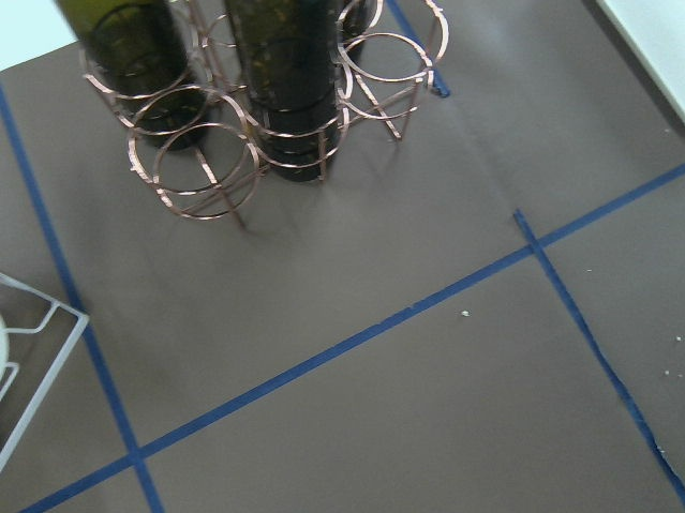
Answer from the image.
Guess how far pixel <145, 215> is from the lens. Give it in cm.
46.6 centimetres
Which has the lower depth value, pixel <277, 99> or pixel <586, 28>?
pixel <277, 99>
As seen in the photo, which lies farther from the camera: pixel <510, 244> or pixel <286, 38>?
pixel <510, 244>
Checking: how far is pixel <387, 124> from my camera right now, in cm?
49.6 centimetres
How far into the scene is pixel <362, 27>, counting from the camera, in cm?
48.8 centimetres
